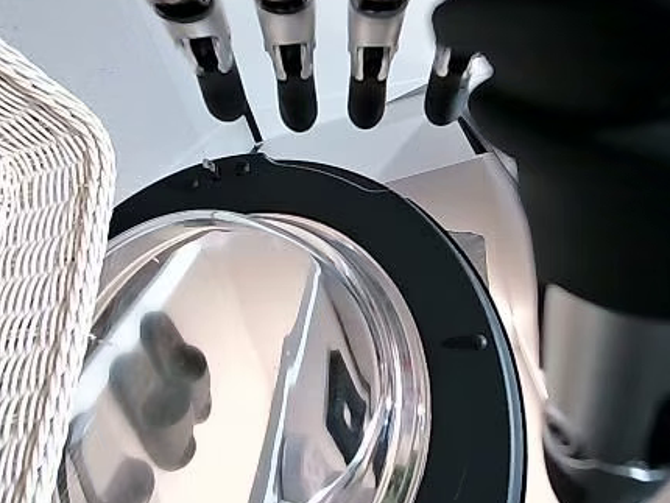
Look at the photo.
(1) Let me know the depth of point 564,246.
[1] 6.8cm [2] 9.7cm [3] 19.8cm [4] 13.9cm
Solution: [1] 6.8cm
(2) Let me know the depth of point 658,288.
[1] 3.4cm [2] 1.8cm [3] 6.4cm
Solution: [3] 6.4cm
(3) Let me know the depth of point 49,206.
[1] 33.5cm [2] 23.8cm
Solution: [1] 33.5cm
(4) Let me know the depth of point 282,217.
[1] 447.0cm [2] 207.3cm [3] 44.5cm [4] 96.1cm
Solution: [3] 44.5cm
